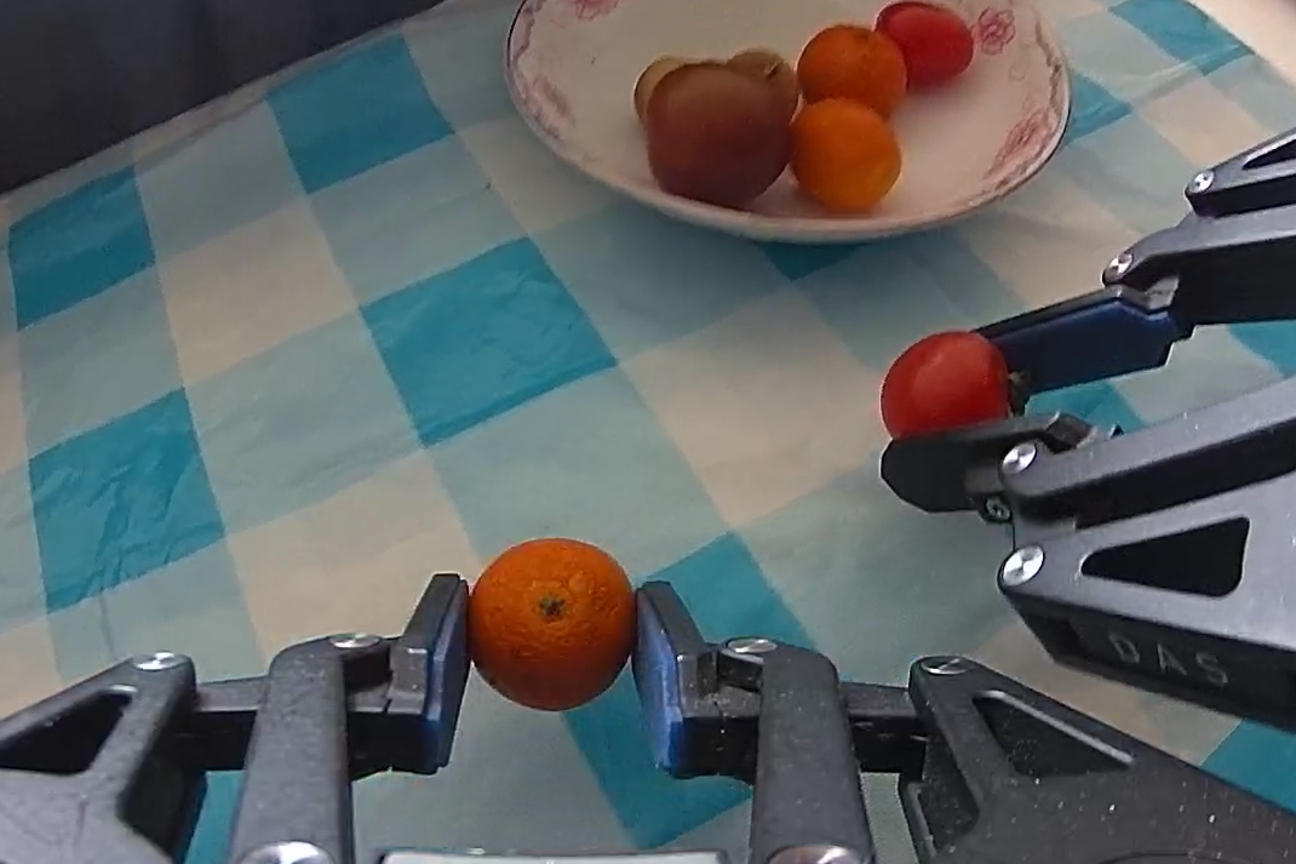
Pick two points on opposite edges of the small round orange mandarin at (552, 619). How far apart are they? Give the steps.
Physical span ≈ 2.8 cm
Opposite edges: (552, 538), (552, 711)
Span in pixels = 711 - 538 = 173 px
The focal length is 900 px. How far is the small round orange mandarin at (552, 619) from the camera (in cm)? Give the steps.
Distance from the camera = focal length × physical span / span in pixels = 900 × 2.8 / 173 = 14.6 cm
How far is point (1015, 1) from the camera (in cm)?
25.3
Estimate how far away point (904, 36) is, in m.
0.255
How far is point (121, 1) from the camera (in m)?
0.265
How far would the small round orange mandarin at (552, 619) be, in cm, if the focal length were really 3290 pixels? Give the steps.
Distance from the camera = focal length × physical span / span in pixels = 3290 × 2.8 / 173 = 53.2 cm
